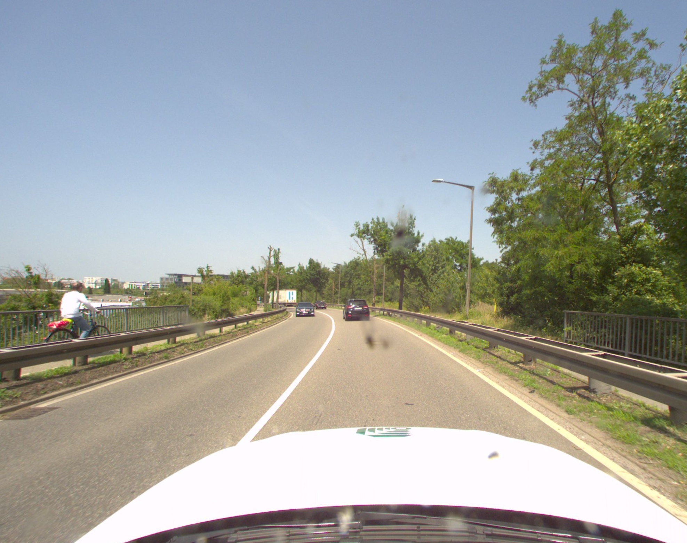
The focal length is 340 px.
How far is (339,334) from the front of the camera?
575 inches

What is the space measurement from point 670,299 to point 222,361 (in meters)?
12.3

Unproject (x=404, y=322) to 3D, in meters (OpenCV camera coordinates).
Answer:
(3.58, 2.92, 18.95)

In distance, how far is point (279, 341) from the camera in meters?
12.6

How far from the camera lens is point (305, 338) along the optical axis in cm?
1335

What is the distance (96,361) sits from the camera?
784 centimetres

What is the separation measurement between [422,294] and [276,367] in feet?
103

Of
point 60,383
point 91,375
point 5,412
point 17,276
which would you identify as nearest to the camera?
point 5,412

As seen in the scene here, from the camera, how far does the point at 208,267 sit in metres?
52.9

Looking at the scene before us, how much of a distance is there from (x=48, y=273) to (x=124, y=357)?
1263cm

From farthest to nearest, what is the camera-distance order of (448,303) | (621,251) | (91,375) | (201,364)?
(448,303), (621,251), (201,364), (91,375)

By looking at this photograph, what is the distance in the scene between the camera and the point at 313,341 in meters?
12.4

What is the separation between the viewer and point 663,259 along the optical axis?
21.3 ft

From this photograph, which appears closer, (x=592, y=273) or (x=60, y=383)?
(x=60, y=383)

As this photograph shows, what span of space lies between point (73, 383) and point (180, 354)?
10.9 feet

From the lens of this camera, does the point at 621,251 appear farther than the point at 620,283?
Yes

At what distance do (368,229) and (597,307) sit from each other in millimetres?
18199

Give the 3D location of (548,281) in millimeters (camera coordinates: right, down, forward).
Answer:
(7735, 344, 11954)

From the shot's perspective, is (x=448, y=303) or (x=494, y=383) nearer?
(x=494, y=383)

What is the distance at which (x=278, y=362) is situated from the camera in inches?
332

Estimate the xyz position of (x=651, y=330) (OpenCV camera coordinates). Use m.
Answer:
(6.95, 1.31, 6.82)

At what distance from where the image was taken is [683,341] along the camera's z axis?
566 cm

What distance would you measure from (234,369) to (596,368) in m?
6.88
